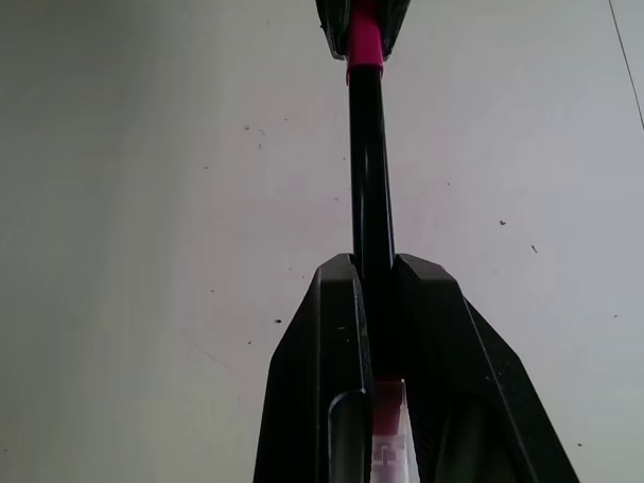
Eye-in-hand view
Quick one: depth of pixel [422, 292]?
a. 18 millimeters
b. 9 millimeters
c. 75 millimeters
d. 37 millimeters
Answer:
c.
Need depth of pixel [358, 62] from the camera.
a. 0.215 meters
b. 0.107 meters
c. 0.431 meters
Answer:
b.
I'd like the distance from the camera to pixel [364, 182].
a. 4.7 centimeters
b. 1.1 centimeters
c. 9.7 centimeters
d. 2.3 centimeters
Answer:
c.
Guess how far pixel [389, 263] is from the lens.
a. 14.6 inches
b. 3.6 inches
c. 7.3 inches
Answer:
b.
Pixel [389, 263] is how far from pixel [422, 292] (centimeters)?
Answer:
1.7 centimeters
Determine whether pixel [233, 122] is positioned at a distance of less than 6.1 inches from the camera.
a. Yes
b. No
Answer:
b.
